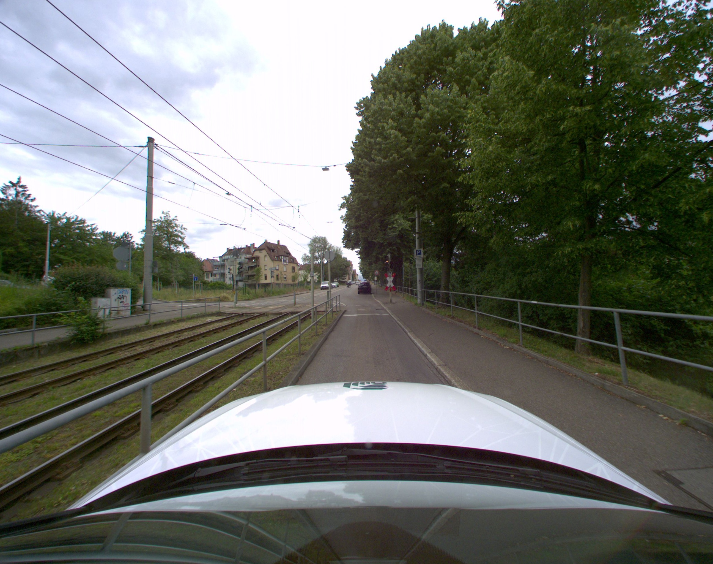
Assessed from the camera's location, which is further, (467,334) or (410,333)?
(410,333)

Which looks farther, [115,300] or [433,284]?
[433,284]

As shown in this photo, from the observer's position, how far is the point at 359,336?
769cm

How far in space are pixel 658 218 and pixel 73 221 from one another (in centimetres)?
6245

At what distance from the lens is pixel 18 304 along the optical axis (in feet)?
33.6

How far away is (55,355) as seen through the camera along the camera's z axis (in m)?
8.04

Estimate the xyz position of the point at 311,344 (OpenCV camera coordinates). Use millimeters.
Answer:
(-1222, 1555, 6559)

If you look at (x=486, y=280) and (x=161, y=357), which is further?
(x=486, y=280)

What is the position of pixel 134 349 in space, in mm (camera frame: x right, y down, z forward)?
(-7230, 2185, 8515)

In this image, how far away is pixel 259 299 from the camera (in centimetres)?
3052

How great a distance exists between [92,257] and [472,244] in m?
55.2

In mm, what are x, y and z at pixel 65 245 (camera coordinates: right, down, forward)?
(-43605, -5109, 39275)

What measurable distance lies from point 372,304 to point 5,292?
57.5 feet

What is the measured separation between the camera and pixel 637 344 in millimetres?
6459

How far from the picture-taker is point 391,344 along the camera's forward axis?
22.2 ft

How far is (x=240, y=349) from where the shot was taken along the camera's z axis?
330 inches

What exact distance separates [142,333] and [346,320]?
856 centimetres

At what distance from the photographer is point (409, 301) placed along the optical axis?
19752 millimetres

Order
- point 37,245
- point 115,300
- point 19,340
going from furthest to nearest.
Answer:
point 37,245
point 115,300
point 19,340

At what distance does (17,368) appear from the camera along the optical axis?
271 inches

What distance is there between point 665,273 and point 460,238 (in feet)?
30.5

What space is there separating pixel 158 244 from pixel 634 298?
225 ft

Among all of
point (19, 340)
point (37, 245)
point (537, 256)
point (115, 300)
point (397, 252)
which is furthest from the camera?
point (37, 245)
